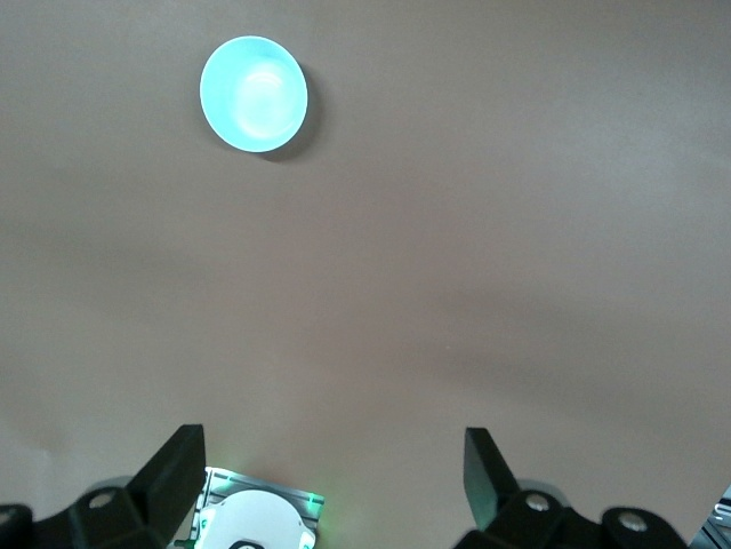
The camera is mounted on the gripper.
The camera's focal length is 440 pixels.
> Estimate the true distance between pixel (278, 343) and pixel (537, 201). Measure in cm. No need to be exact.
39 centimeters
> From the viewpoint of this shot, is pixel (55, 295) under 120 centimeters away?
yes
> What's the z-distance of pixel (267, 357) from the camera in cm? No need to be exact.
63 centimeters
> At what distance from the camera does pixel (531, 197) appear in cm? No need to be exact.
55 centimeters
> Looking at this photo, is pixel (199, 42) or pixel (278, 343) farther from where the picture was taken?
pixel (278, 343)
> How far would I have to move to get from pixel (55, 295) to pixel (267, 357) in a straight line in cm? No need to be exact.
31 centimeters
> depth of pixel (130, 359)
Measure in cm. No need to be exact.
64 centimeters
